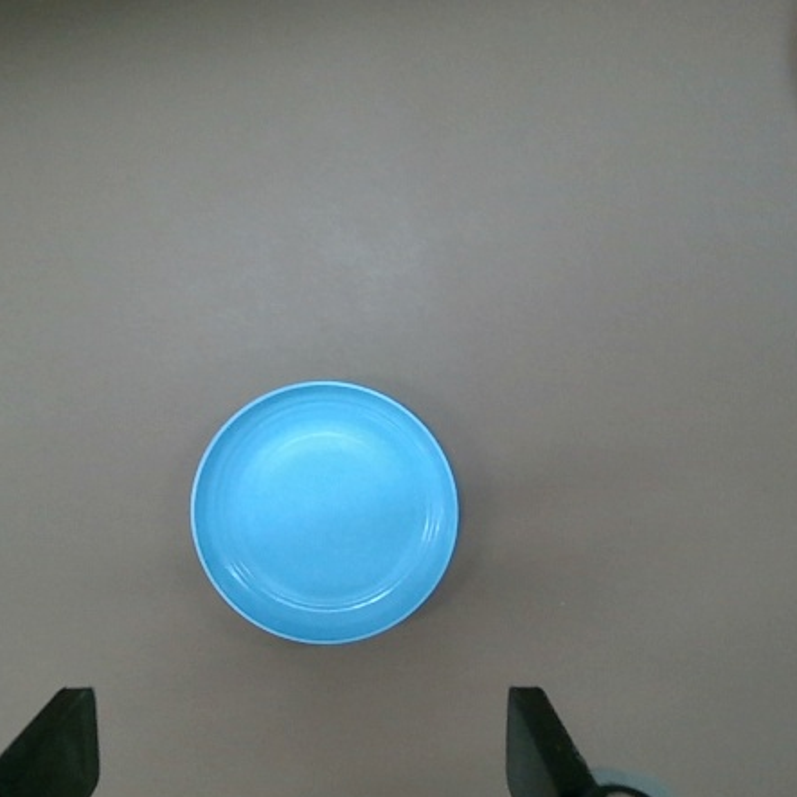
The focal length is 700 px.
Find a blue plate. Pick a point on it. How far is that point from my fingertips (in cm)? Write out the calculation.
Where the fingertips would meet: at (303, 703), depth ≈ 16.4 cm
Blue plate: at (324, 504), depth ≈ 53.1 cm
Ahead = object depth − fingertip depth = 53.1 − 16.4 = 36.7 cm
Right of the fingertips ≈ -0.7 cm
Down from the fingertips ≈ -1.3 cm
Total distance = √(ahead² + right² + down²) = √(36.7² + (-0.7)² + (-1.3)²) = 36.7 cm
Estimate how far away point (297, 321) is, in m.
0.525
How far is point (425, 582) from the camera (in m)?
0.521
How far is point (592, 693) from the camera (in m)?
0.547
